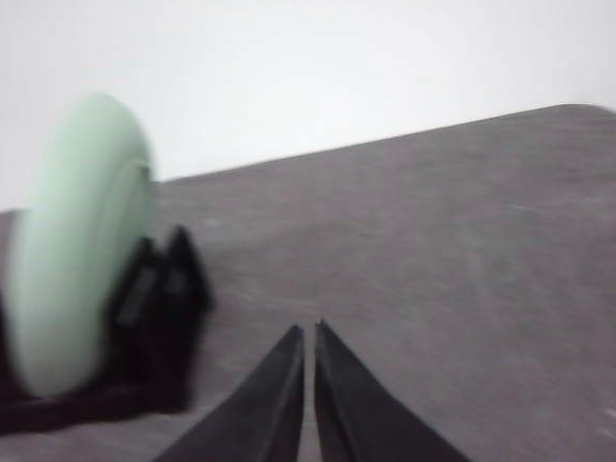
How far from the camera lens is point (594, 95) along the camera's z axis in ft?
2.310

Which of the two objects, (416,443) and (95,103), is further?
(95,103)

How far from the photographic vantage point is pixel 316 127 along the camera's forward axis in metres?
0.710

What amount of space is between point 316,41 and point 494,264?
16.46 inches

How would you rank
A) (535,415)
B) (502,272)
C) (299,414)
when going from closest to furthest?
1. (299,414)
2. (535,415)
3. (502,272)

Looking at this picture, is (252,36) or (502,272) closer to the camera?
(502,272)

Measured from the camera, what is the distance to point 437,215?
47.6 cm

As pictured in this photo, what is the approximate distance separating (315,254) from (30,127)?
50.2cm

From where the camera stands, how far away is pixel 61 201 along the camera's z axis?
23.8 cm

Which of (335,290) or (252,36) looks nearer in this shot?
(335,290)

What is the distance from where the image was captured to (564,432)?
0.814ft

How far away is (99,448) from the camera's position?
296mm

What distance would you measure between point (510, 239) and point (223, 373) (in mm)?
264

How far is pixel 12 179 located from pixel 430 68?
2.103 feet

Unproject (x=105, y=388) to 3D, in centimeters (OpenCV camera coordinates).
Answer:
(-13.0, 10.1, 30.8)

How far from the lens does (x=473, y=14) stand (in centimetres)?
64.7

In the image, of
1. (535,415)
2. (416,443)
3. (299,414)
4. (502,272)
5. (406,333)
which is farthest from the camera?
(502,272)

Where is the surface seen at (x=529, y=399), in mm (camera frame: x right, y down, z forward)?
(124, 94, 269)

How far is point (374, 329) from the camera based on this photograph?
1.128 feet

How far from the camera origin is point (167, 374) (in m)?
0.300

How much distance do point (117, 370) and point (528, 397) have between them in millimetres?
247

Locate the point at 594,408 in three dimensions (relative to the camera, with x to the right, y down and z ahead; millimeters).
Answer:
(153, 95, 256)

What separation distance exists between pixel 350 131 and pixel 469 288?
404 millimetres
